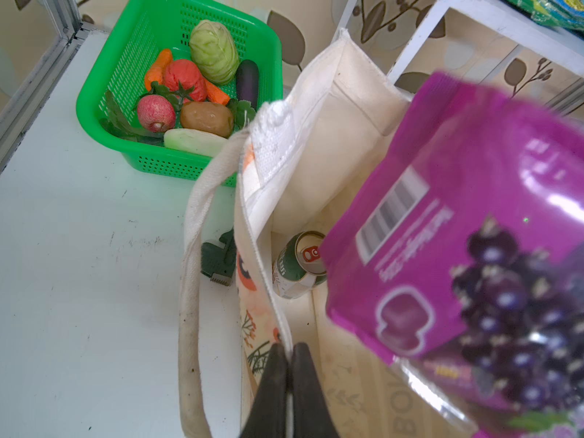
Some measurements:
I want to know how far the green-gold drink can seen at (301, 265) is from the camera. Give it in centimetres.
28.4 centimetres.
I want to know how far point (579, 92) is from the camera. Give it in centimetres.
63.2 centimetres.
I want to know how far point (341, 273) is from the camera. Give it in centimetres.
13.0 centimetres.
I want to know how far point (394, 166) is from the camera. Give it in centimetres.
12.5 centimetres.
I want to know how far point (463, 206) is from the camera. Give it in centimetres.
9.0 centimetres.
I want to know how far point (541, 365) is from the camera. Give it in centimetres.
9.1 centimetres.
